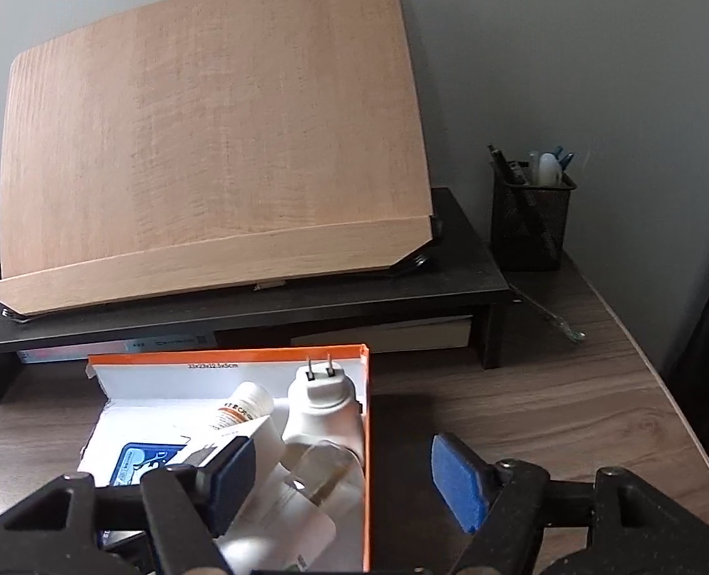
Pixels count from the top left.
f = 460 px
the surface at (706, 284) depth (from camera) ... 59.0 cm.
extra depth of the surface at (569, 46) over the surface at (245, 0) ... 7.1 cm.
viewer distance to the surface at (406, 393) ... 34.5 cm.
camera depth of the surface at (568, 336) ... 38.2 cm.
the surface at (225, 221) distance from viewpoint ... 34.7 cm.
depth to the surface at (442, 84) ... 44.3 cm.
